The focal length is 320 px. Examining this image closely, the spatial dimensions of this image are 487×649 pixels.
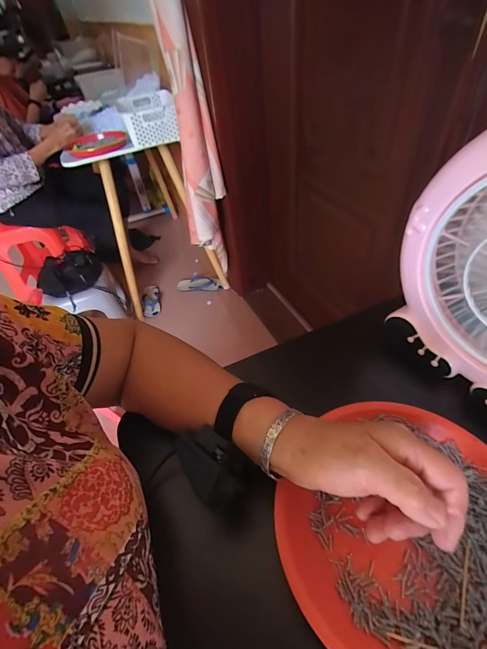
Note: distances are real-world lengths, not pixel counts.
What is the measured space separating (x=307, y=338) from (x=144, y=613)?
344mm

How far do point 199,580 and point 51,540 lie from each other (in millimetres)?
206

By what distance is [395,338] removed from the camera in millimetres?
399

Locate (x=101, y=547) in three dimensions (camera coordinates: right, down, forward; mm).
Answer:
(-87, 137, 197)

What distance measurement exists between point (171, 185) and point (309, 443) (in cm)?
217.6

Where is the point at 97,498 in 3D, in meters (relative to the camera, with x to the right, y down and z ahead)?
(-0.097, 0.116, 0.214)

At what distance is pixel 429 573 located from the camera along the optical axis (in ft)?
0.79

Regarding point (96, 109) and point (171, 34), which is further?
point (96, 109)

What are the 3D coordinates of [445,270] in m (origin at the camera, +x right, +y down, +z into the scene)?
(0.236, -0.063, 0.376)

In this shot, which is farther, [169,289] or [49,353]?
[169,289]

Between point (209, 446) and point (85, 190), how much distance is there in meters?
1.50

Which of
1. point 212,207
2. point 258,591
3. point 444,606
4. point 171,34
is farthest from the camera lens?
point 212,207

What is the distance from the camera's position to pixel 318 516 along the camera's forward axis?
0.893 ft

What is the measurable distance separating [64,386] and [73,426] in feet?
0.15

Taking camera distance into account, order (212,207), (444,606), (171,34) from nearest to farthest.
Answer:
(444,606) < (171,34) < (212,207)

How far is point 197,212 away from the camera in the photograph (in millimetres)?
1213

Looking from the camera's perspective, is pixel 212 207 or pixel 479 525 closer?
pixel 479 525

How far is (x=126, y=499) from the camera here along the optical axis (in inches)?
9.08

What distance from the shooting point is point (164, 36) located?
90.1 centimetres

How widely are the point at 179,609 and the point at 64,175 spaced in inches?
63.17

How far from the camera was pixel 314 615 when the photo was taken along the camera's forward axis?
218 mm

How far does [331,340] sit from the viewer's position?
1.477ft

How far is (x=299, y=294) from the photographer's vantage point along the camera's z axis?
6.309 ft
